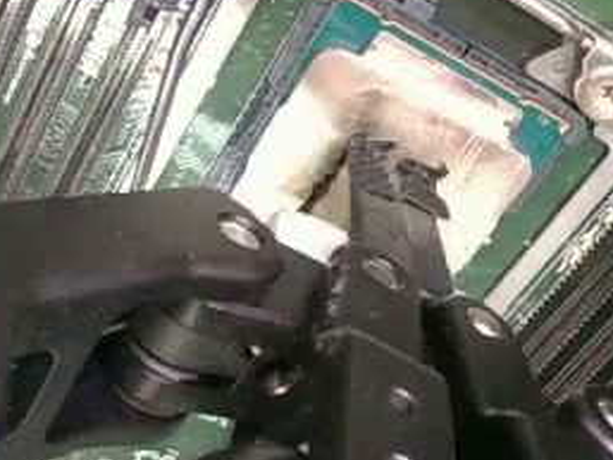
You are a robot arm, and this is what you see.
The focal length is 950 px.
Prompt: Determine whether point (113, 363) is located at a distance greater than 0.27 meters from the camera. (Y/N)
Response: N.

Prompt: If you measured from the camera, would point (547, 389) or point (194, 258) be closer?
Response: Point (194, 258).

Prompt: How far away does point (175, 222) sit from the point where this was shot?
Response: 0.108 meters.

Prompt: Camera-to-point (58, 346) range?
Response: 0.091 meters.

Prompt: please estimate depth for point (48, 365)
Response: 0.093 meters.

